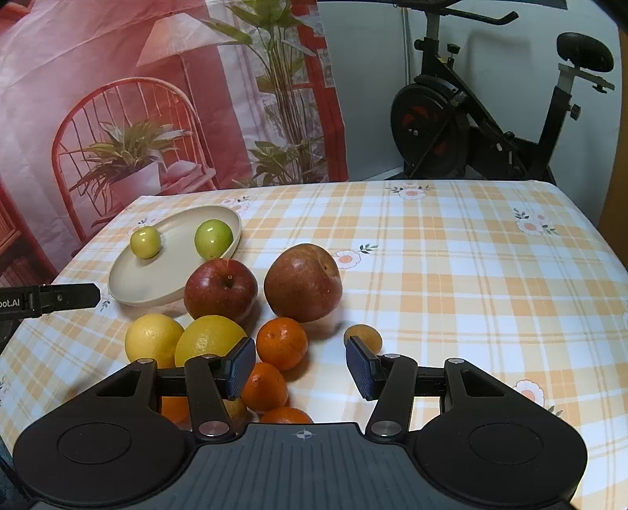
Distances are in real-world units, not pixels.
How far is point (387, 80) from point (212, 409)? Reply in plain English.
Around 1632 millimetres, point to point.
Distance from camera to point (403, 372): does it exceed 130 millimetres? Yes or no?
no
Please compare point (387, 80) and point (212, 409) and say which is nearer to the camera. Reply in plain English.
Point (212, 409) is closest.
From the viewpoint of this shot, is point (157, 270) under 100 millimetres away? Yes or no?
no
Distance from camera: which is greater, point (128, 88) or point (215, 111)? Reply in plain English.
Point (215, 111) sits farther back.
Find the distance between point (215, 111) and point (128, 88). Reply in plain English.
Roughly 260 millimetres.
